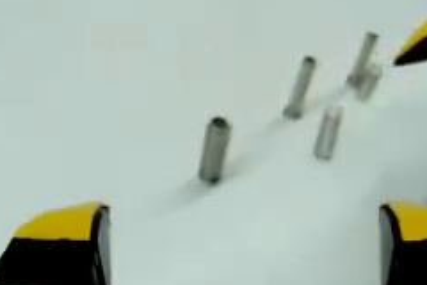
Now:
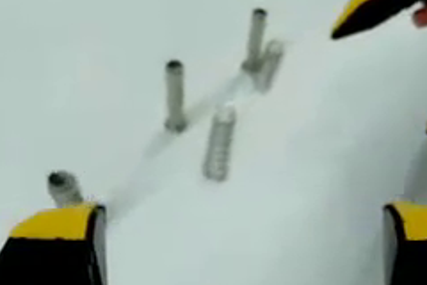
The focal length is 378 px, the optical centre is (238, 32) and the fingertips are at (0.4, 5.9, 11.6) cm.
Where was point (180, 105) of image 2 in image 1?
[306, 95]
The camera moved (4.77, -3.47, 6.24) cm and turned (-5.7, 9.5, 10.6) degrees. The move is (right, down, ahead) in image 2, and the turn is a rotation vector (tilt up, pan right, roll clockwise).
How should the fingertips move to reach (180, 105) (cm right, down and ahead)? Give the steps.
Same point in image 1: (306, 95)
Lens distortion: small
Corrected for the turn = (306, 95) rotated by (5.7, -9.5, -10.6) degrees = (249, 49)
Shift in x = 249 − 180 = 69 px
Pixels from centre = 249 − 238 = 11 px
Depth = (focal length × move right − pixels from centre × move ahead) ÷ shift = (378 × 4.77 − 11 × 6.24) ÷ 69 = (1803.06 − 68.64) ÷ 69 = 1734.42 ÷ 69 = 25.1 cm
Right of the camera ≈ -4.0 cm
Down from the camera ≈ 5.0 cm
Offset = (right, down, depth) − fingertips = (-4.0, 5.0, 25.1) − (0.4, 5.9, 11.6) = (-4.4, -0.9, 13.5) cm
If I closed now, would that point be between the fingertips? no
